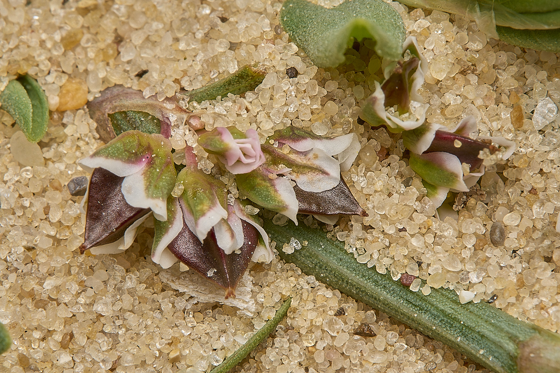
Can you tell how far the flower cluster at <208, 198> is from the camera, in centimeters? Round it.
Approx. 3 cm

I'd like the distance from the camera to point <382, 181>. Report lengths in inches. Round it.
Approx. 1 in

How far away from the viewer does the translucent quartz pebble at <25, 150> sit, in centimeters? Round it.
Approx. 3 cm

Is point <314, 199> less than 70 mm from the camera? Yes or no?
Yes

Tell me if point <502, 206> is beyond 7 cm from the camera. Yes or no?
No

